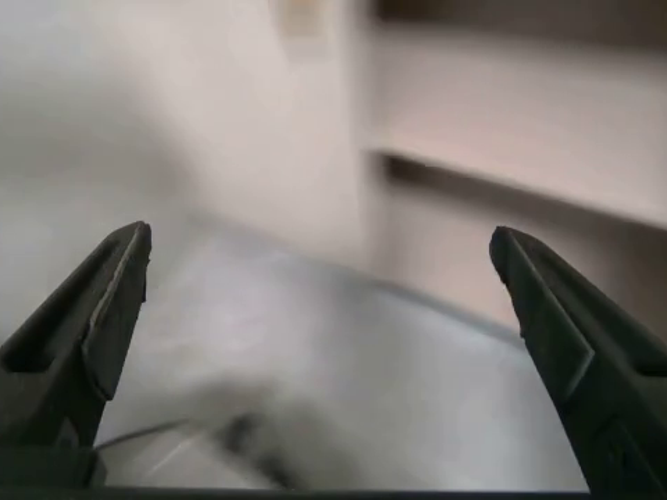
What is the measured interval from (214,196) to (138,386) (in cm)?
42.8

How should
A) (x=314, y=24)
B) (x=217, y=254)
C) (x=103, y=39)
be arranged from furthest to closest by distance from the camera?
(x=217, y=254)
(x=103, y=39)
(x=314, y=24)

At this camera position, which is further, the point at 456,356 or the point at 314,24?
the point at 456,356

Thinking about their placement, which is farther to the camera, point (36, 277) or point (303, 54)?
point (36, 277)

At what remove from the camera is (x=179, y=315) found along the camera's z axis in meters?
0.918

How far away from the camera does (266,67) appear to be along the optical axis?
0.433m

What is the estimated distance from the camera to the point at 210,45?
44.8 cm

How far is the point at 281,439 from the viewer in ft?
2.512

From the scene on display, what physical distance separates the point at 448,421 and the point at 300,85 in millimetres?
564

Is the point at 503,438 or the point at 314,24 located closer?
the point at 314,24

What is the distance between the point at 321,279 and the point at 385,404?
10.29 inches

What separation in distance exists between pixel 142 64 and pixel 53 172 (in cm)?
22.2

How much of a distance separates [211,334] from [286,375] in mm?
182

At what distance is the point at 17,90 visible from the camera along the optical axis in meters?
0.541

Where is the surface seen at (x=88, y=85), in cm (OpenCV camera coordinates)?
(-35.3, -23.8, 62.1)

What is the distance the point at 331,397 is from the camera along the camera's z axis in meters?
0.789

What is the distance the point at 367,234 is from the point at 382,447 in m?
0.374

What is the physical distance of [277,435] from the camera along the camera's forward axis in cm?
77.1

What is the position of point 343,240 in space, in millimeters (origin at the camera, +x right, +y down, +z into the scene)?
(13, -12, 618)

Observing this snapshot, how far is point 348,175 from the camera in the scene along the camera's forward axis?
0.494 meters

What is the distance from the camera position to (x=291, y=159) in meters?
0.529

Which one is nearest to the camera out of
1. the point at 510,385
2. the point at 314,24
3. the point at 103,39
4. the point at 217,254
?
the point at 314,24

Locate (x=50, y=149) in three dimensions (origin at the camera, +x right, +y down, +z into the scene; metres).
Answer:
(-0.400, -0.143, 0.604)
